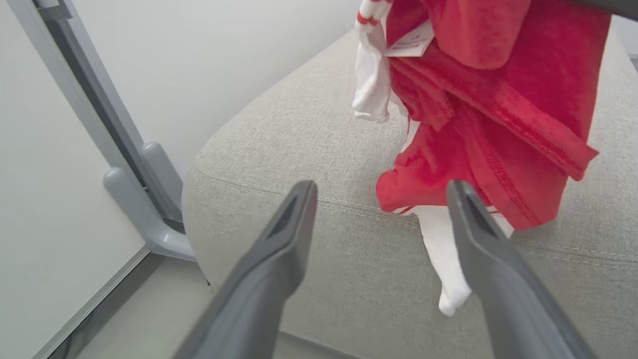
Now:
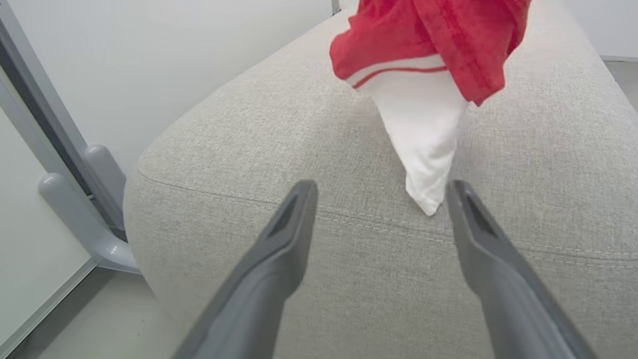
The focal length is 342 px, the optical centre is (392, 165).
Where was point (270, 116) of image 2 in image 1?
[312, 120]
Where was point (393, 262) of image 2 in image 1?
[422, 256]
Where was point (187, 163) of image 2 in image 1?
[240, 162]
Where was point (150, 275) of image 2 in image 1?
[203, 261]
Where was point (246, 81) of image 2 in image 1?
[288, 87]
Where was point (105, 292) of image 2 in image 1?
[156, 276]
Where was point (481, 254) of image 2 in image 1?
on the gripper
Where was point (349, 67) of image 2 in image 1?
moved
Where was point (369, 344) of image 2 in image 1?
[398, 329]
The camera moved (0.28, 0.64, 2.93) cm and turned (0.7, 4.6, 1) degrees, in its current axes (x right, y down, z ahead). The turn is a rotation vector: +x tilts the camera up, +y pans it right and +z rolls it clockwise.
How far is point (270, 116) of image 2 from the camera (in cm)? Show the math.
Same point in image 1: (312, 120)
Lens distortion: small
Without the rotation = (312, 120) rotated by (-0.7, -4.6, -1) degrees = (282, 125)
Disparity in x = 282 - 270 = 12 px
Pixels from centre = 282 - 392 = -110 px
Depth = (focal length × move right - pixels from centre × move ahead) / disparity = (342 × 0.28 - (-110) × 2.93) / 12 = (95.76 - (-322.3)) / 12 = 418.06 / 12 = 34.8 cm
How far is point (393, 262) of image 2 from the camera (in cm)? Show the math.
Same point in image 1: (422, 256)
Lens distortion: small
Without the rotation = (422, 256) rotated by (-0.7, -4.6, -1) degrees = (396, 260)
Disparity in x = 396 - 393 = 3 px, too small to triangulate
Estimated depth ≈ 25.6 cm
